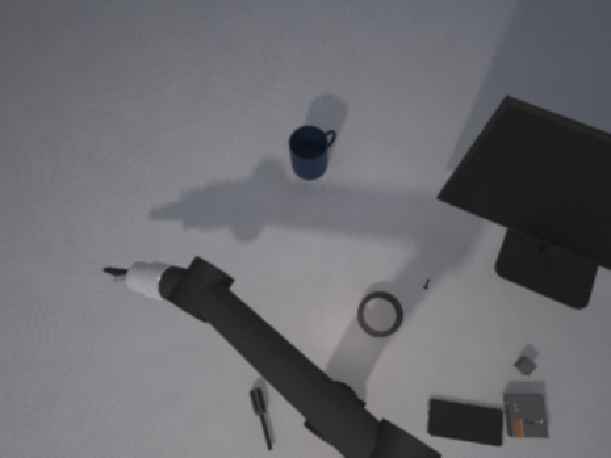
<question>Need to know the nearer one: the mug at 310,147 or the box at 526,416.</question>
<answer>the box</answer>
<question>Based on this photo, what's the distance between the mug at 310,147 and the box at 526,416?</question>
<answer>31 in</answer>
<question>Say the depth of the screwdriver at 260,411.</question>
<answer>34 in</answer>
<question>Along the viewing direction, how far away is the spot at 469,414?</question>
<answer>34 in</answer>
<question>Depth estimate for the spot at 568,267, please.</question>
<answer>38 in</answer>
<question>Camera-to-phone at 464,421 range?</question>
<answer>34 in</answer>
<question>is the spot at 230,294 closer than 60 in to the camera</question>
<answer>yes</answer>
